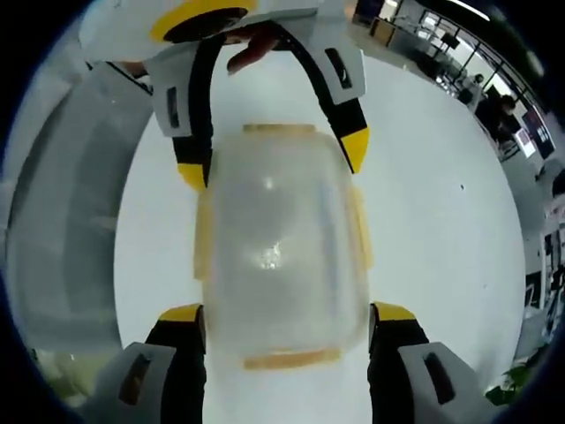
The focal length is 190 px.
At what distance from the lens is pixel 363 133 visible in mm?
104

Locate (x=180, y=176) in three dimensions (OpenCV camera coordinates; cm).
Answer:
(-13.0, -5.0, 20.2)

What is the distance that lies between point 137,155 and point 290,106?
0.253m

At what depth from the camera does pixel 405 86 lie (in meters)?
0.358

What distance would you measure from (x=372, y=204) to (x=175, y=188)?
24.1cm

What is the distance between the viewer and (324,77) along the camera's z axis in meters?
0.075

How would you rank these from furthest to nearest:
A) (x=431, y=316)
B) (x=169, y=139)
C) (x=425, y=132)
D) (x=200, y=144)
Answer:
1. (x=425, y=132)
2. (x=169, y=139)
3. (x=431, y=316)
4. (x=200, y=144)

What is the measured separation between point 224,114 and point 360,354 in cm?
36.4

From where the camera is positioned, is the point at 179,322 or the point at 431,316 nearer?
the point at 179,322

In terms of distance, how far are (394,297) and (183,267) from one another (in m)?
0.238

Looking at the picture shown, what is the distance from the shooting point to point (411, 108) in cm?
31.1

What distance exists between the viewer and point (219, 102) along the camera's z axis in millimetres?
250

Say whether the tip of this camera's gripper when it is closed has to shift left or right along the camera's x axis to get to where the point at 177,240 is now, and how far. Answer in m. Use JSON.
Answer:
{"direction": "left", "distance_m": 0.128}

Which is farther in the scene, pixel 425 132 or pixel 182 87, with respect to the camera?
pixel 425 132

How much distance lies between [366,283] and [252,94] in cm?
32.1

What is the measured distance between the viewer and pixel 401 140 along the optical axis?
26.1 cm

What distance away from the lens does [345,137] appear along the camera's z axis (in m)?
0.106

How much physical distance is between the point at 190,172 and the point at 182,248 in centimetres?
9.1

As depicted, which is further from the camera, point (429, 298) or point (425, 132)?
point (425, 132)

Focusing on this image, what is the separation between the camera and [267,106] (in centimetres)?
25.1

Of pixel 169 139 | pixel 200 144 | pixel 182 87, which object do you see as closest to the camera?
pixel 182 87

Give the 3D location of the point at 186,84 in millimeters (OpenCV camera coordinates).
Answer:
(-51, -68, 68)

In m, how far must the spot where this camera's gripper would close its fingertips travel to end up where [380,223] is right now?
0.139

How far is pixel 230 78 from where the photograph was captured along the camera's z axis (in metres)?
0.278

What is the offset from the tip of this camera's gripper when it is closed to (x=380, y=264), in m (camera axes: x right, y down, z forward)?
(0.098, -0.001, 0.062)

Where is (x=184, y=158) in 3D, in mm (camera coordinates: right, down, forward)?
(-73, -42, 116)

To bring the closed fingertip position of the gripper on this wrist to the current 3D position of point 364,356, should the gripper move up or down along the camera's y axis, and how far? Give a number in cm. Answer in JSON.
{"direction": "down", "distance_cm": 10.1}
